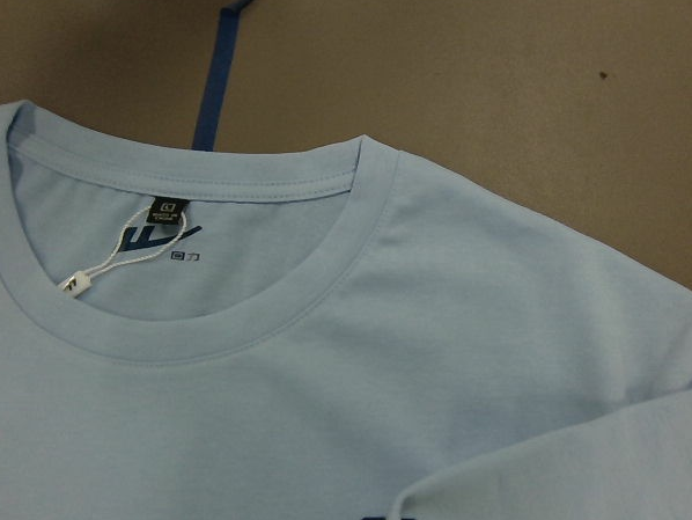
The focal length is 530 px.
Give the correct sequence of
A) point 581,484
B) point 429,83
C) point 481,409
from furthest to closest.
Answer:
point 429,83 → point 481,409 → point 581,484

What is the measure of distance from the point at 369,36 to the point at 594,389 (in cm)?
19.2

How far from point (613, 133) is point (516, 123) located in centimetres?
4.5

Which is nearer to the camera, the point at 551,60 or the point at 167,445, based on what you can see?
the point at 167,445

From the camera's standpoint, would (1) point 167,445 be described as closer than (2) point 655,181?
Yes

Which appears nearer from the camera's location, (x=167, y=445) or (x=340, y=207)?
(x=167, y=445)

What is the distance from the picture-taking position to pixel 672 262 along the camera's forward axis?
0.23 meters

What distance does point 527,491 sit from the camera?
0.19 meters

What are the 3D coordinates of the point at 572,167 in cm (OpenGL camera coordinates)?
(10.3, 4.2, -24.4)

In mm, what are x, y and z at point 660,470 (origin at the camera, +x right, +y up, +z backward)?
(117, -79, -200)

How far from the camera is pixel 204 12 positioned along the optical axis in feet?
0.89

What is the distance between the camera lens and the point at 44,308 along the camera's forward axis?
22.4 centimetres

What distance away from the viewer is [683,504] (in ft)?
0.65

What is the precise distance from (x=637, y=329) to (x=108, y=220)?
0.23m

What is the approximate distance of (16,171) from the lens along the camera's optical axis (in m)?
0.24

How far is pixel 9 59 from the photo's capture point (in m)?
0.26

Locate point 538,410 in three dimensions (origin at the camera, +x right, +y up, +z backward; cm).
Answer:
(7.5, -5.9, -21.0)

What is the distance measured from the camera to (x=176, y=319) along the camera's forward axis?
0.733ft

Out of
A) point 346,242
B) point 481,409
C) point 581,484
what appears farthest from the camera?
point 346,242

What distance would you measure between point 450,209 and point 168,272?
4.95 inches

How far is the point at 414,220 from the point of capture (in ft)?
0.77

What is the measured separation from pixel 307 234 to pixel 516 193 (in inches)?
3.75

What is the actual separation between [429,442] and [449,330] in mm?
45
